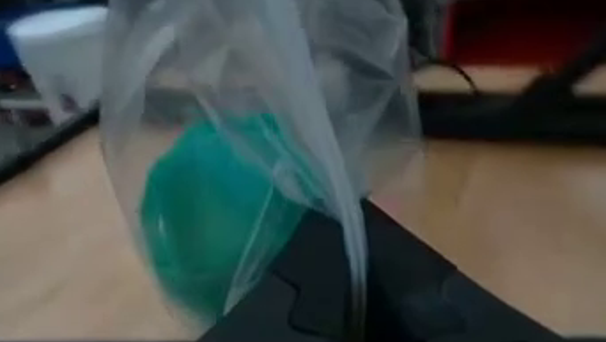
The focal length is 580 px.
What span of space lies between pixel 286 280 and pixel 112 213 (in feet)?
1.594

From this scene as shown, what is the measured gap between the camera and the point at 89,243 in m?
0.487

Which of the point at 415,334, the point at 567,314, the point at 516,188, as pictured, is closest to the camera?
the point at 415,334

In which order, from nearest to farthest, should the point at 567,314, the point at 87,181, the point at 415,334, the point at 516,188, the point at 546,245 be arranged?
the point at 415,334, the point at 567,314, the point at 546,245, the point at 516,188, the point at 87,181

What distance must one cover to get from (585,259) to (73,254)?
385 mm

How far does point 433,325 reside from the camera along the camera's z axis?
63 mm

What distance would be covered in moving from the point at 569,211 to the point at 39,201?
1.574ft

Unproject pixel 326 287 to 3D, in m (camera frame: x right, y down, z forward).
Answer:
(0.003, 0.014, 0.071)

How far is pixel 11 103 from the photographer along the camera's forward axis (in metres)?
3.128

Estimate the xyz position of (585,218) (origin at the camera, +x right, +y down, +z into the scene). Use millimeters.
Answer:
(198, 33, 410)

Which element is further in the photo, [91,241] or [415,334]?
[91,241]

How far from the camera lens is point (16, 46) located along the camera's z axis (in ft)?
7.473

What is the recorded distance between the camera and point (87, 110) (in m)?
0.725

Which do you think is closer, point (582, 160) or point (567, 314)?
point (567, 314)

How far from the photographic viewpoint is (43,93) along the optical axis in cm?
239.3

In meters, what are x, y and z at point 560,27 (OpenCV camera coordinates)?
(0.760, -0.425, 1.679)

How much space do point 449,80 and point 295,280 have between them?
0.581m

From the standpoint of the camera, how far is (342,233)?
89 mm

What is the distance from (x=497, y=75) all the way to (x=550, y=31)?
1.225 meters

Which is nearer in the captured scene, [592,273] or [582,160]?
[592,273]

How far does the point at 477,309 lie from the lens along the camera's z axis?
0.066 meters

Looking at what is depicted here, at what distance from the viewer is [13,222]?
54.0 centimetres

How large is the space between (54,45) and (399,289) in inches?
96.88
